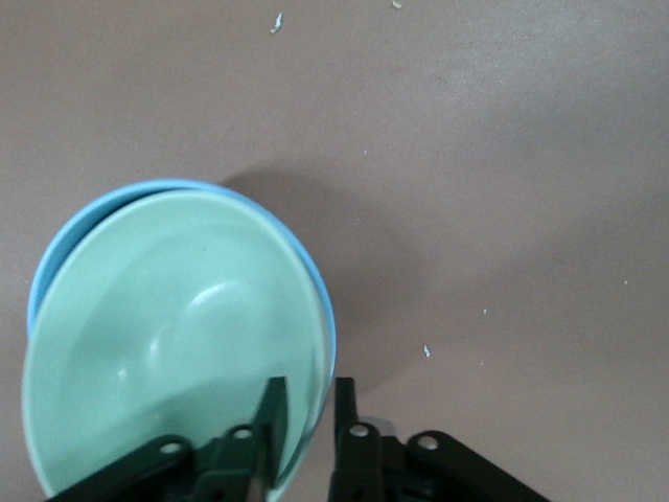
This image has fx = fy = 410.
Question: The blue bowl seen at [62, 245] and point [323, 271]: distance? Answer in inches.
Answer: 4.5

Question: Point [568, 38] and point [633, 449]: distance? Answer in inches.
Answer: 8.1

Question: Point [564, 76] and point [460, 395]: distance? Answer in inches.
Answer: 6.4

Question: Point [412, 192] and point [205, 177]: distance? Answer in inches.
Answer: 4.1

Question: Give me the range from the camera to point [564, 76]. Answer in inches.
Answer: 7.3

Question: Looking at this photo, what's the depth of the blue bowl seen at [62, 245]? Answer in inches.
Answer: 6.5

